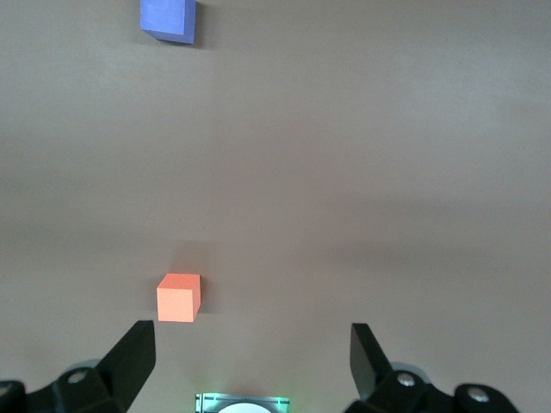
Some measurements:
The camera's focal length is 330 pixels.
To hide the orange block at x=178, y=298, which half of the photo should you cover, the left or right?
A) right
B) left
B)

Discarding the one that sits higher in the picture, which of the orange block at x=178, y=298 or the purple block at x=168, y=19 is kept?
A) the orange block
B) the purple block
A)

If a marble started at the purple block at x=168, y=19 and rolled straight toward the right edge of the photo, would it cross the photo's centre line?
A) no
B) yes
B)

